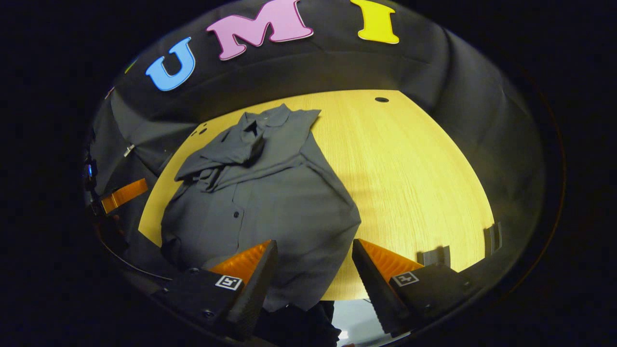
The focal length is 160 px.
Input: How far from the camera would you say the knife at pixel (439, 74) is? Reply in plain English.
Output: No knife in view, so I can't say.
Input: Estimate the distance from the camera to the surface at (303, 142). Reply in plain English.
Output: The range from the camera to the surface at (303, 142) is 345 mm.
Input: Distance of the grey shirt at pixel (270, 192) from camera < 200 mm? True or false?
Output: False.
